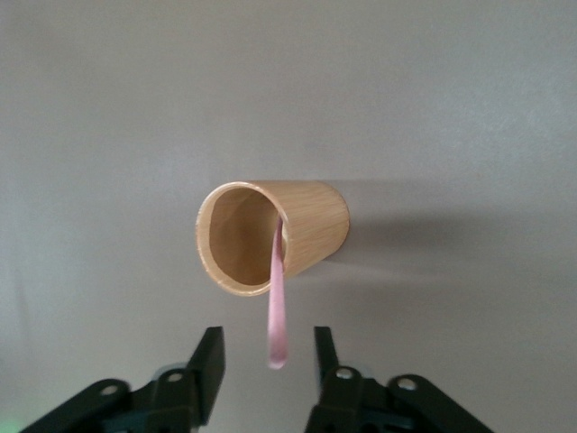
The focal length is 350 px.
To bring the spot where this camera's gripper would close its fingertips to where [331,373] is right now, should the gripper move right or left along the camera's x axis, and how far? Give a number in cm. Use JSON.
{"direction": "right", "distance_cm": 2.5}

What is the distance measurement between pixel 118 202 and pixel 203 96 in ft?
0.640

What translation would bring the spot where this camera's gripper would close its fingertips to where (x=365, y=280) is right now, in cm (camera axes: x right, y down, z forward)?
(8.2, 0.0, 16.9)

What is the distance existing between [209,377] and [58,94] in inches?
20.85

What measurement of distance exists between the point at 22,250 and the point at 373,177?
0.598m

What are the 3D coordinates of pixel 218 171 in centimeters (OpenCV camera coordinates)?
(-8.1, -5.2, 39.2)

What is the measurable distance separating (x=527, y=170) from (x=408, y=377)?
0.232 metres

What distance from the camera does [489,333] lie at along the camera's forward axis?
291mm

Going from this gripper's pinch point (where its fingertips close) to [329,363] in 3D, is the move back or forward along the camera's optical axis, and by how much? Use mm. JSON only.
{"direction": "back", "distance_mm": 39}

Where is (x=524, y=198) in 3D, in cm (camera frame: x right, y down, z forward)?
(18.2, -1.5, 27.0)

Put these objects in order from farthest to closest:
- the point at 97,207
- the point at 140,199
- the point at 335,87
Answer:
the point at 97,207 > the point at 140,199 > the point at 335,87

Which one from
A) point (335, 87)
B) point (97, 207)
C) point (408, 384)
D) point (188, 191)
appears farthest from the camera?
point (97, 207)

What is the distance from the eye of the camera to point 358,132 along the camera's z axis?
0.320 metres

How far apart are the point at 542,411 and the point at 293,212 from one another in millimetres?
262

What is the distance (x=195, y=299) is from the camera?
16.89 inches

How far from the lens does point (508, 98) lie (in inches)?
10.50

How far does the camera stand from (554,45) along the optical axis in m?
0.251

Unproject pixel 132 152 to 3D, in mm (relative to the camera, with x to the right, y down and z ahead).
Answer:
(-203, -84, 447)

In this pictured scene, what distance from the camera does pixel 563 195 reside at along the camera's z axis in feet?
0.850

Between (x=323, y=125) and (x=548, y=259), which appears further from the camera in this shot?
(x=323, y=125)

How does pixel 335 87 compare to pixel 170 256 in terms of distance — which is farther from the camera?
pixel 170 256

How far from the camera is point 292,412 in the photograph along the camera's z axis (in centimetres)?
38.6

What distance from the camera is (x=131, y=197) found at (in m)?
0.458

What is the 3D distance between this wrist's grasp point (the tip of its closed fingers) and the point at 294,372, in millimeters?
241

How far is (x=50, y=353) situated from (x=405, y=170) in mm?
637

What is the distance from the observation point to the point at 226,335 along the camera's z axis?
1.358 ft

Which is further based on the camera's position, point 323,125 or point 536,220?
point 323,125
